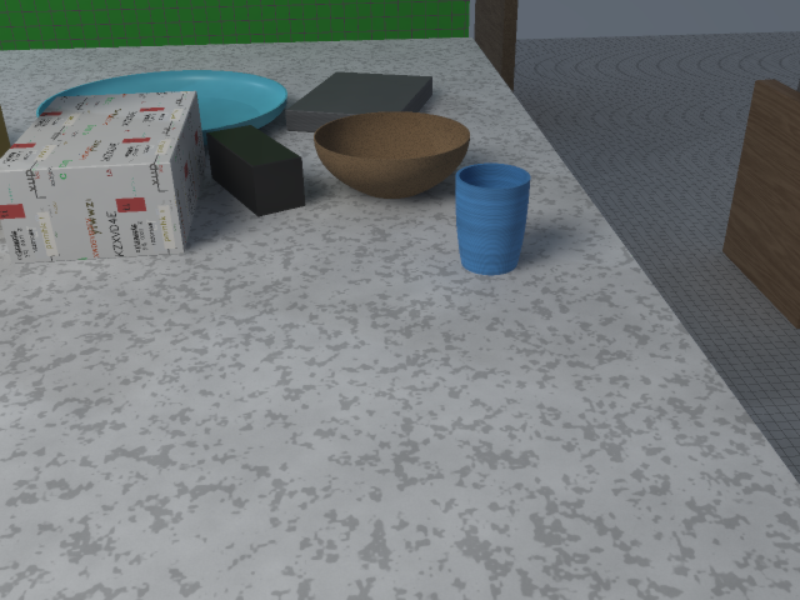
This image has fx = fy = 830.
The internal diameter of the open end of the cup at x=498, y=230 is 45 millimeters.
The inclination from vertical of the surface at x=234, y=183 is 0°.
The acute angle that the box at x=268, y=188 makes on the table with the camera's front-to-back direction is 31°.
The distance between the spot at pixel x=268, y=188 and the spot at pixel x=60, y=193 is 155 millimeters.
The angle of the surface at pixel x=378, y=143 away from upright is 40°.
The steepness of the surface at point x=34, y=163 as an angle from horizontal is 1°.
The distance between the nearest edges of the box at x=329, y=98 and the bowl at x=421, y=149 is 72 millimeters.
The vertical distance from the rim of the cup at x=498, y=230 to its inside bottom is 61 millimeters.
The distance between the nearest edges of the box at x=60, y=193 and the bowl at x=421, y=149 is 100 millimeters.
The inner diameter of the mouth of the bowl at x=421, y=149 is 128 millimeters.
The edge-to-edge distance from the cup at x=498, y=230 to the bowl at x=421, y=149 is 74 millimeters.
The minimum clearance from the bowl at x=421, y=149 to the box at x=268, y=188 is 17 millimeters.
